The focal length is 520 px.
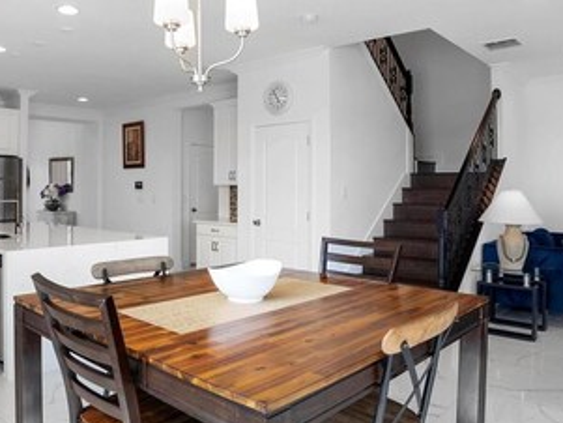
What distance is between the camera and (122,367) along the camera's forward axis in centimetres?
142

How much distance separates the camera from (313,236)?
5259mm

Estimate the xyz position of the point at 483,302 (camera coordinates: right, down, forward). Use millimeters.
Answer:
(810, 362, 2313)

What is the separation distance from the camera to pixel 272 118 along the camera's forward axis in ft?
18.0

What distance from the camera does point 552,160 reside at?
689 cm

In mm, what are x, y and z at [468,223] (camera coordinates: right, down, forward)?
(1873, 99, 5691)

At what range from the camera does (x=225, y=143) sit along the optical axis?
6.86 meters

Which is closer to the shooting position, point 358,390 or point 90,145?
point 358,390

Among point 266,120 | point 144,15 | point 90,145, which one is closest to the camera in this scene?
point 144,15

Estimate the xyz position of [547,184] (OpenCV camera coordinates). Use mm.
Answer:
(3217, -370, 6934)

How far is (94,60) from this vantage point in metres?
5.24

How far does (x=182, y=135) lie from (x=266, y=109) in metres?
2.61

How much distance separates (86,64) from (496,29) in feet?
13.2

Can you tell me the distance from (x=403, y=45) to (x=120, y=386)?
717cm

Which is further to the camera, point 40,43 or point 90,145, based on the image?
point 90,145

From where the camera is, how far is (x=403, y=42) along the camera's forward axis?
25.0ft

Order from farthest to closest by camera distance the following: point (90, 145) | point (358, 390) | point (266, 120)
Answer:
point (90, 145), point (266, 120), point (358, 390)

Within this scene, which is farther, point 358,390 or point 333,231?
point 333,231

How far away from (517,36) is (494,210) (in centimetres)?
156

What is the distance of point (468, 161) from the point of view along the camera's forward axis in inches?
215

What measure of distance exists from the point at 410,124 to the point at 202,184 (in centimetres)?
326

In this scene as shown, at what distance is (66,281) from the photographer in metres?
3.56

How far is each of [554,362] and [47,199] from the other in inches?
221
